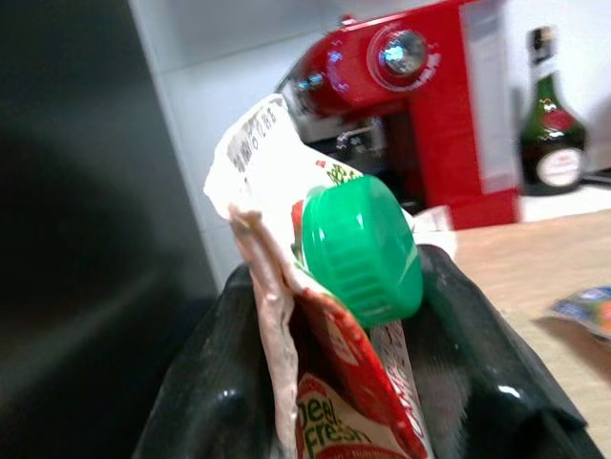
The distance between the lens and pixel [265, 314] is 6.1cm.
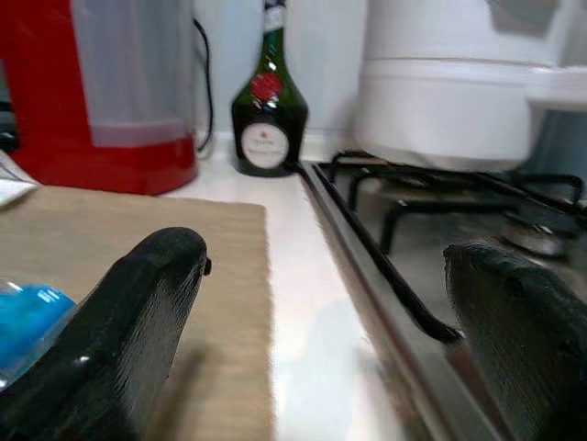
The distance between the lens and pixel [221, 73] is 51.0cm.
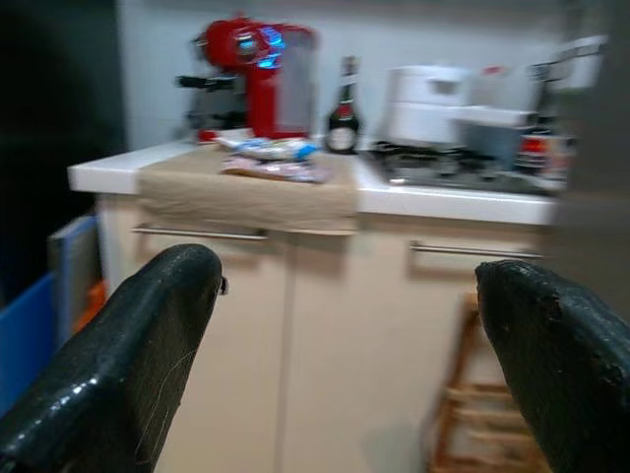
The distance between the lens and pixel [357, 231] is 59.2cm.
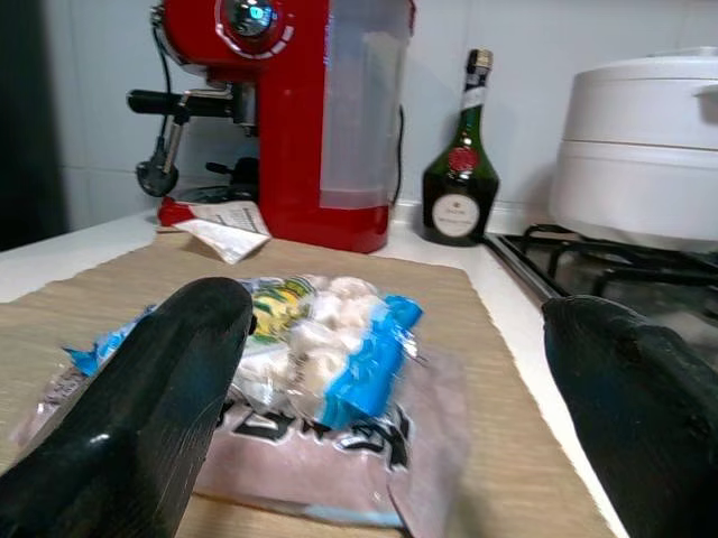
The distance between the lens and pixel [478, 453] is 17.4cm.
